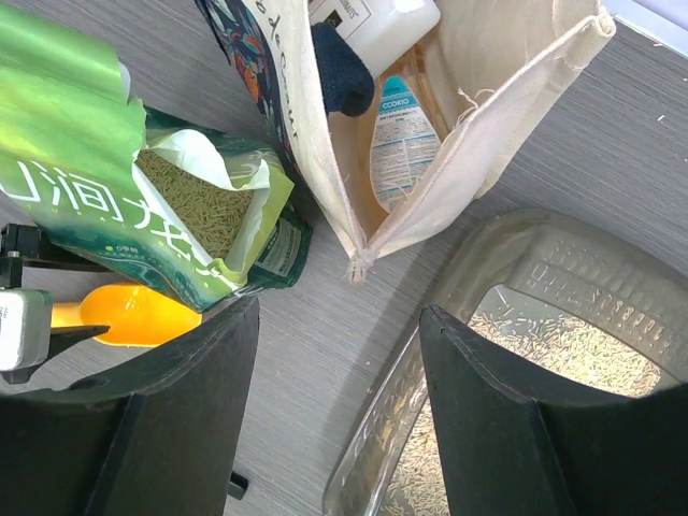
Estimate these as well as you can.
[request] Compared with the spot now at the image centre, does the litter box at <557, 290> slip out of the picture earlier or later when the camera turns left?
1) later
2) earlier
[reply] 2
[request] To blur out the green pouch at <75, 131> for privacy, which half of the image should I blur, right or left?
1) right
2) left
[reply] 2
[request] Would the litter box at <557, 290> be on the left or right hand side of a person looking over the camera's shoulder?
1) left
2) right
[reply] 2
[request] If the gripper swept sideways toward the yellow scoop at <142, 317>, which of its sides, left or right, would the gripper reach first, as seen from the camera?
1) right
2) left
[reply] 1
